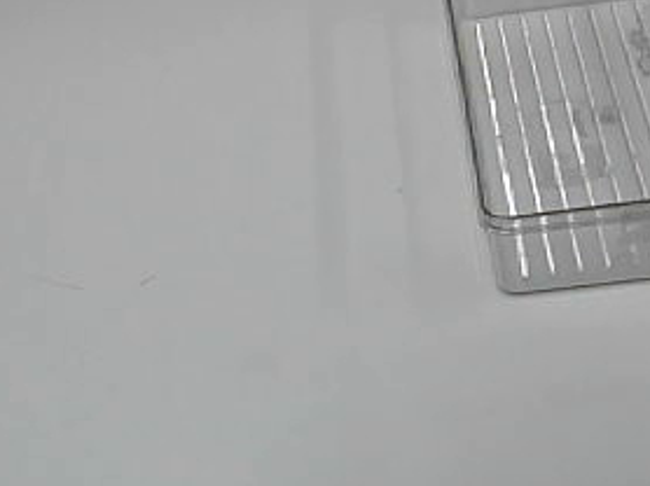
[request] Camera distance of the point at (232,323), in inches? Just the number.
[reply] 17.9
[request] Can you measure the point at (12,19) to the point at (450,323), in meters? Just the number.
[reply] 0.301
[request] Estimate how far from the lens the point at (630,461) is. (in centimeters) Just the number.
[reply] 39.3
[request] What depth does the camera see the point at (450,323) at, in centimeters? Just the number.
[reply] 44.2
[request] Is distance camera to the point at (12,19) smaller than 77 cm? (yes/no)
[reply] yes
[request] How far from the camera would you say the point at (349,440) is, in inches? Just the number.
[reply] 16.3
